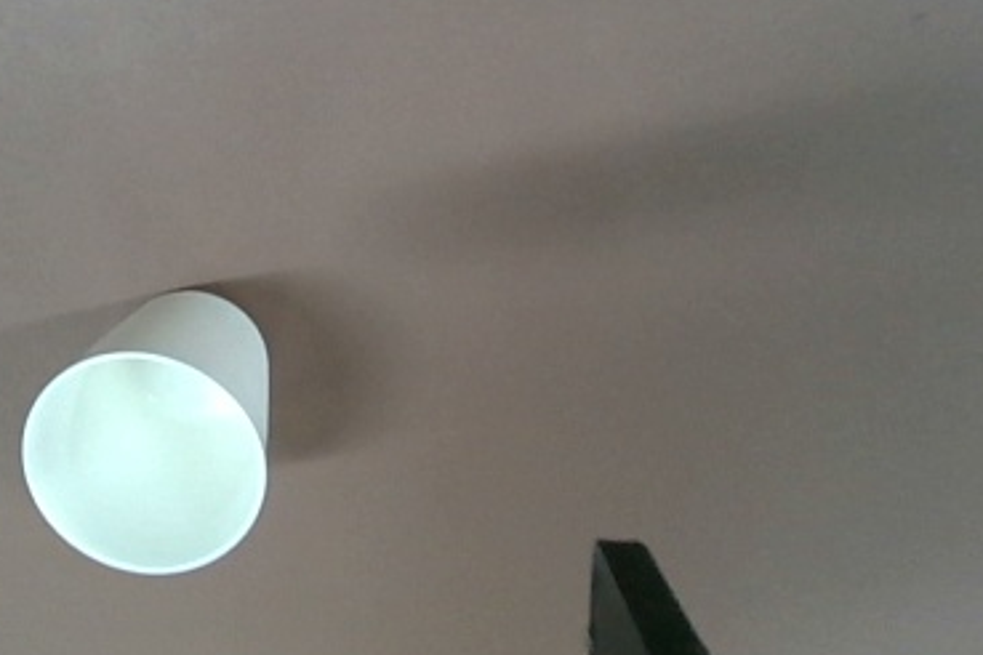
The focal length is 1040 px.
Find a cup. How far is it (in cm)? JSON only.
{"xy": [145, 435], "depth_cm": 38.8}
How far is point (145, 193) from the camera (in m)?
0.382
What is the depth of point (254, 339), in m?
0.379
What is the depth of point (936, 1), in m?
0.350
